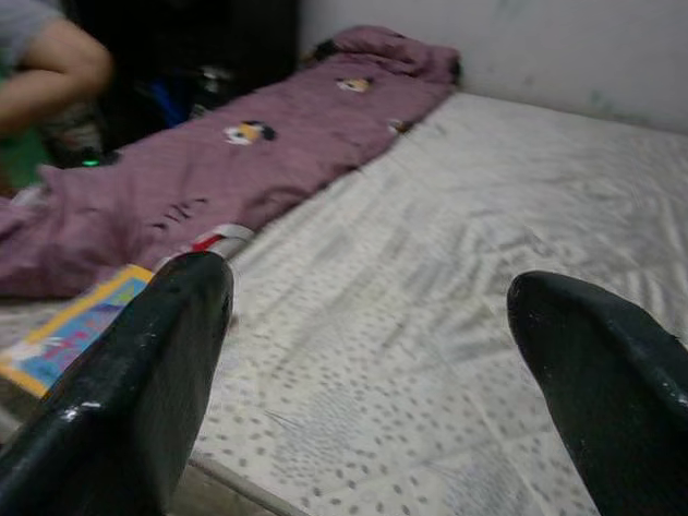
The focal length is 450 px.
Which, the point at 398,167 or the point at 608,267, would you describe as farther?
the point at 398,167

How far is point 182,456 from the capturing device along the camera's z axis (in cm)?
7.7

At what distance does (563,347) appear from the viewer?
0.081 meters

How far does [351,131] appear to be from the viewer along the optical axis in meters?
0.953

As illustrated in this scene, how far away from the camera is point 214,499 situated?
370 millimetres

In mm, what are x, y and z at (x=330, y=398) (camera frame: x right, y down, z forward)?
(-13, 140, 439)

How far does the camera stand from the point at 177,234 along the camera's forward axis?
1.975 feet

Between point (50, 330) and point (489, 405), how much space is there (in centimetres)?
46.3

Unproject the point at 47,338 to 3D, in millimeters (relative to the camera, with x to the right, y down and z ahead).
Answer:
(-309, 84, 460)

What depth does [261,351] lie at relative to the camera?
48.3 centimetres

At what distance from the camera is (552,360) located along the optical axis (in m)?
0.085

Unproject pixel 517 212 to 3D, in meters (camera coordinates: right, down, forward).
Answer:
(0.301, -0.079, 0.766)

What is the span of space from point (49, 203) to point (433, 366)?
0.516m

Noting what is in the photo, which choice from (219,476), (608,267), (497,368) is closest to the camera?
(219,476)

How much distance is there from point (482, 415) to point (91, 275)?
472 millimetres

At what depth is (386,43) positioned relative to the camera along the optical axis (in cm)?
133.0

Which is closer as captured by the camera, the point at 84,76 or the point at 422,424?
the point at 422,424

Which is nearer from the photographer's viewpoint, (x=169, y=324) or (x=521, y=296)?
(x=169, y=324)

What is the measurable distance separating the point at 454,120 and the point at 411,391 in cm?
86.9

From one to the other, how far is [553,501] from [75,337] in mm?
483

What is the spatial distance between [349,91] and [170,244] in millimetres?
778

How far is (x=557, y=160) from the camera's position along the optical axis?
0.959 m

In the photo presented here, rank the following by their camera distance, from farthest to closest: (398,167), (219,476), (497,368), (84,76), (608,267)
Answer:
1. (84,76)
2. (398,167)
3. (608,267)
4. (497,368)
5. (219,476)
